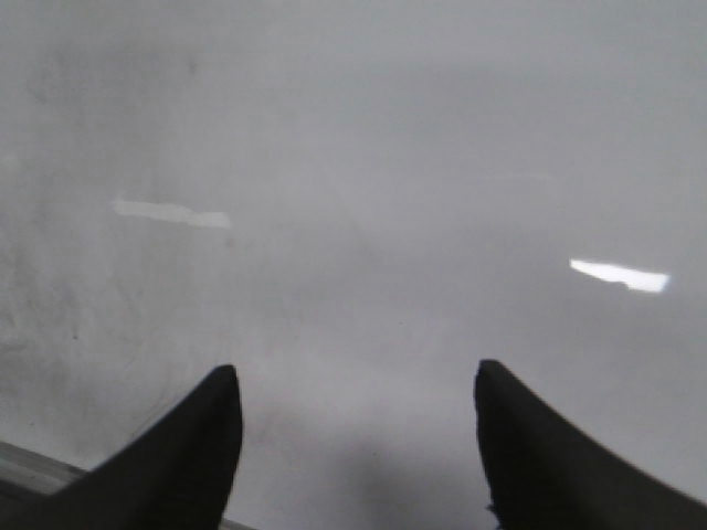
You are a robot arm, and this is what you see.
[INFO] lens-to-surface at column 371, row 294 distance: 8.9 inches
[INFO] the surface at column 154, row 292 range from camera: 10.1 inches
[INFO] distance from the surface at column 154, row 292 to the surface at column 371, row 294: 4.2 inches
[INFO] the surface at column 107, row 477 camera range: 2.9 inches
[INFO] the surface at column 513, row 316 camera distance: 8.3 inches
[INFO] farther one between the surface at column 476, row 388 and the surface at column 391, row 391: The surface at column 391, row 391
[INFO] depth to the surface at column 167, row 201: 9.8 inches
